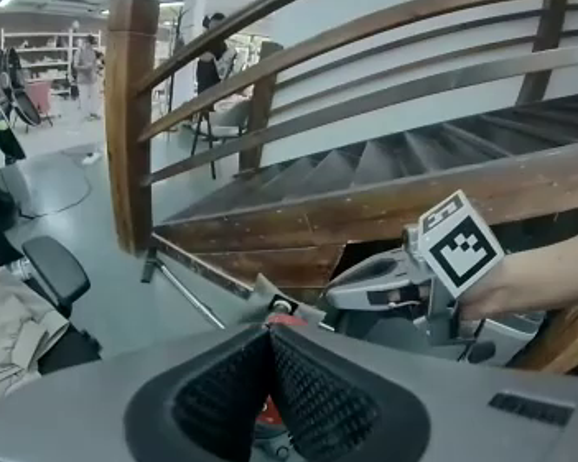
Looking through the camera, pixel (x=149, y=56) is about 79.3 cm away.
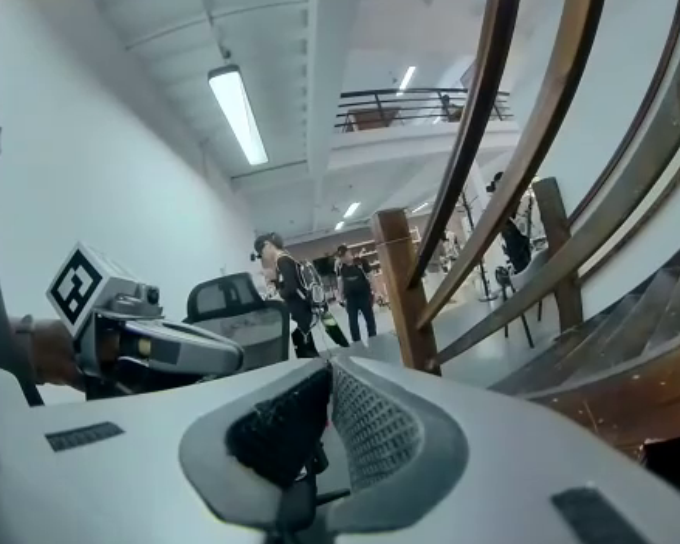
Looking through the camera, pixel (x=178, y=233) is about 144.6 cm away.
